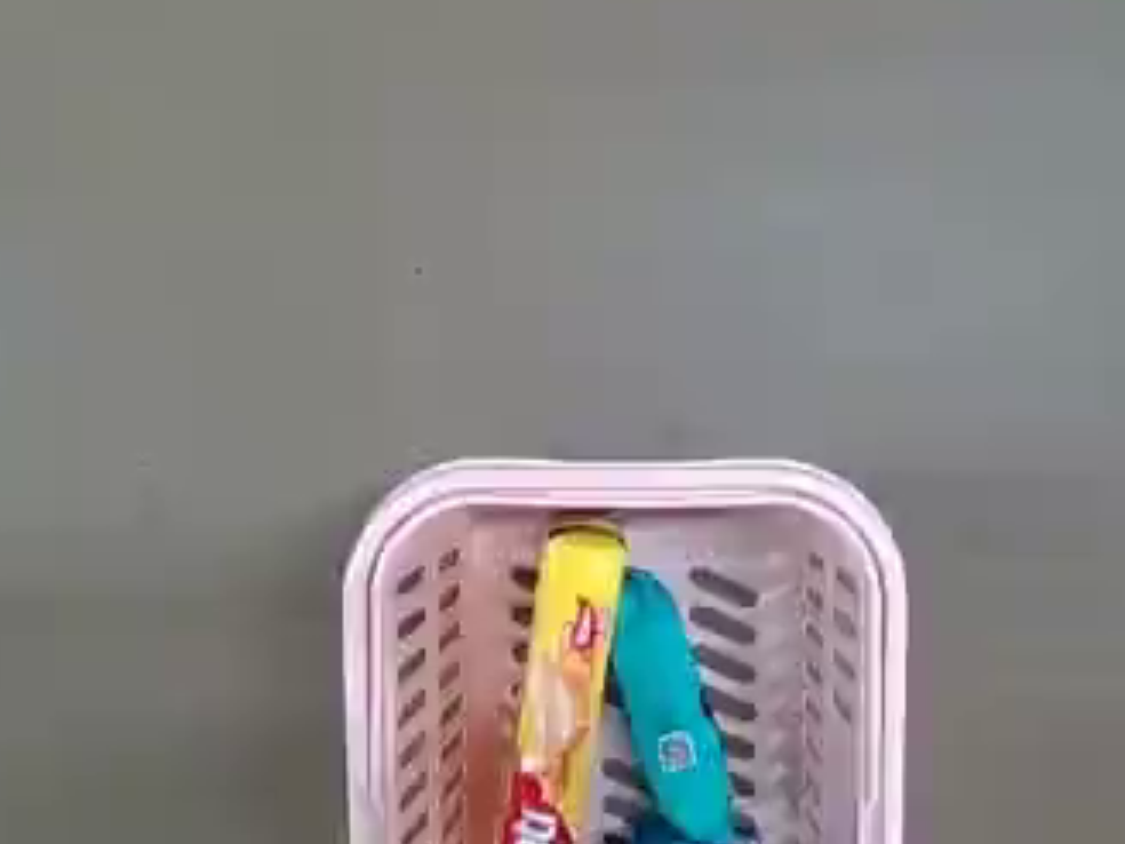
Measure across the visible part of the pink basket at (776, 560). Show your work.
Actual span ≈ 19.8 cm
Edge pixels: (351, 833), (900, 833)
Apparent span = 900 - 351 = 549 px
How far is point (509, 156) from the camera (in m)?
0.60
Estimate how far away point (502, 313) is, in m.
0.61
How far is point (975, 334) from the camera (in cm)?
61.0
